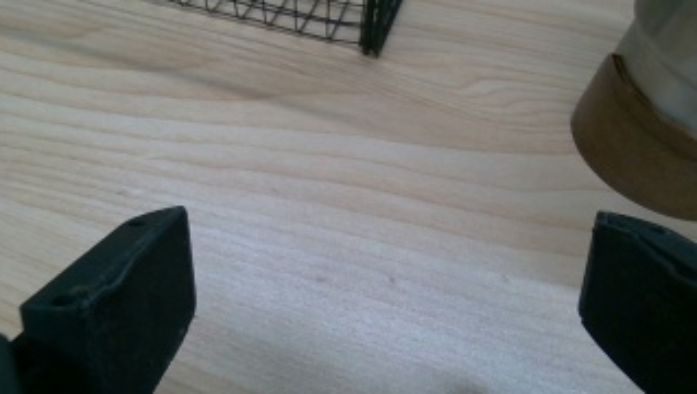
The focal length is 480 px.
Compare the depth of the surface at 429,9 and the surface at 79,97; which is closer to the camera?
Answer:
surface at 79,97
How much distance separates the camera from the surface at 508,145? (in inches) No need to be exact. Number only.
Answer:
7
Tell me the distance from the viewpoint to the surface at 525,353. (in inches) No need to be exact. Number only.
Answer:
5
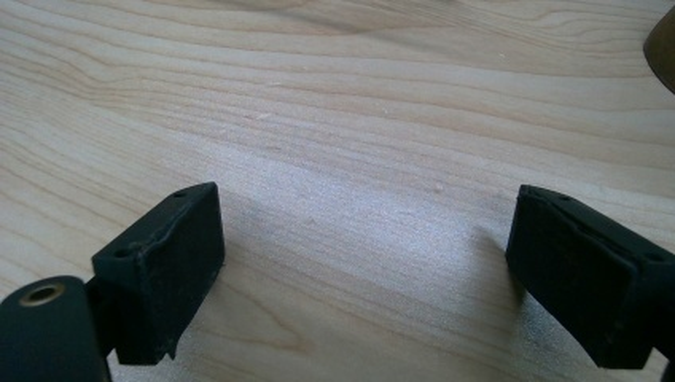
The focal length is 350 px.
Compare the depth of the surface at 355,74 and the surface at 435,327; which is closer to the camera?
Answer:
surface at 435,327
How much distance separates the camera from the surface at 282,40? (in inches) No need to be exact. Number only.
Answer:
5
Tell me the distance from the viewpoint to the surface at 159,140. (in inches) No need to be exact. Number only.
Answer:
5
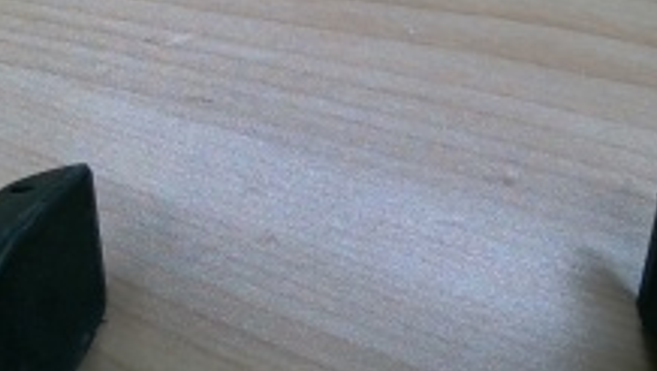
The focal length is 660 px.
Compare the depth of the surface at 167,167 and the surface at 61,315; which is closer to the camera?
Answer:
surface at 61,315
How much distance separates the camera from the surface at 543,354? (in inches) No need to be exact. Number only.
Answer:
4
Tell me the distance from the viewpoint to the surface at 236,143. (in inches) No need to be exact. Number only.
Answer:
4
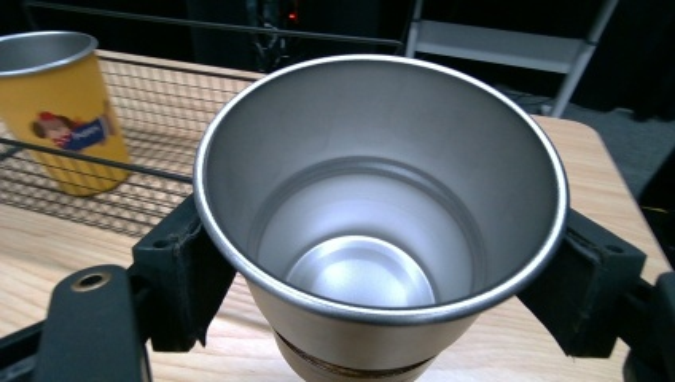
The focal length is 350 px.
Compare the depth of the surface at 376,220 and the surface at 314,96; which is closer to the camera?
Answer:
surface at 314,96
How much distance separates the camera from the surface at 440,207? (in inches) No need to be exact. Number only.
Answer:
4
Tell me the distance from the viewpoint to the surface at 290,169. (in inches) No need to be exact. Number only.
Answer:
4
